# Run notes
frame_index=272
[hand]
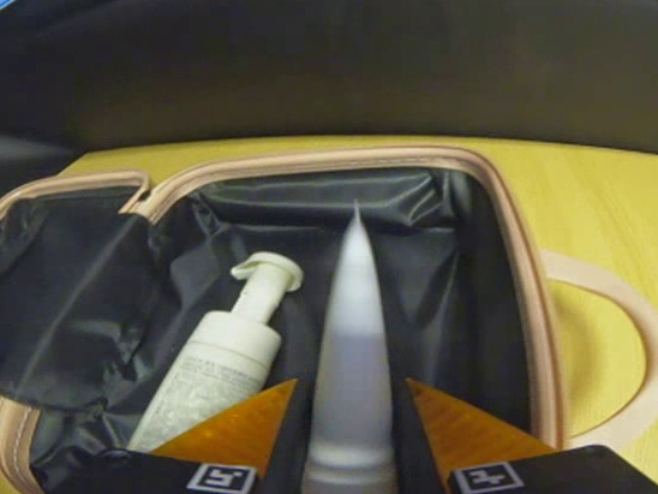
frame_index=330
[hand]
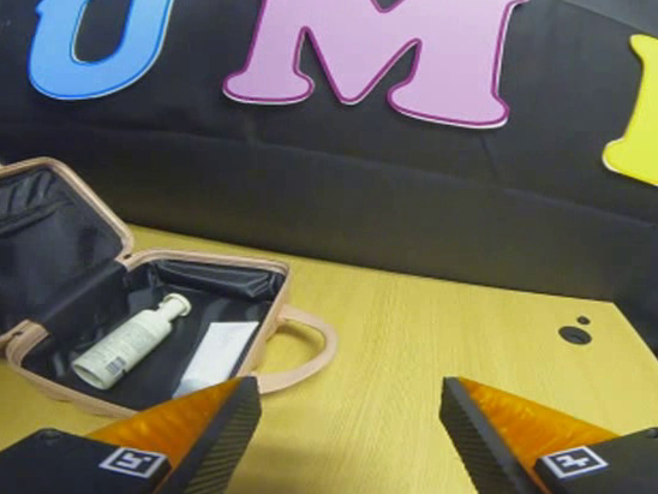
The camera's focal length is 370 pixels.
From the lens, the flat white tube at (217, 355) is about 34 cm away.
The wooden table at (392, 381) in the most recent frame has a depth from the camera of 37 cm.
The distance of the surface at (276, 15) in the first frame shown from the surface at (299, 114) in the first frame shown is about 14 cm.
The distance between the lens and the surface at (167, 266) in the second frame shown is 46 cm.
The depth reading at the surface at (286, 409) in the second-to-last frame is 11 cm.
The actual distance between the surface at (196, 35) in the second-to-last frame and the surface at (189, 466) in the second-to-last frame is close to 36 cm.
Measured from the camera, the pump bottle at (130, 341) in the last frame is 31 cm away.
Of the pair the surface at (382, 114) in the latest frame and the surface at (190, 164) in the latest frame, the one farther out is the surface at (190, 164) in the latest frame.
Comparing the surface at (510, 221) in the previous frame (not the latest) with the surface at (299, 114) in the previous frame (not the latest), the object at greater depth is the surface at (299, 114) in the previous frame (not the latest).
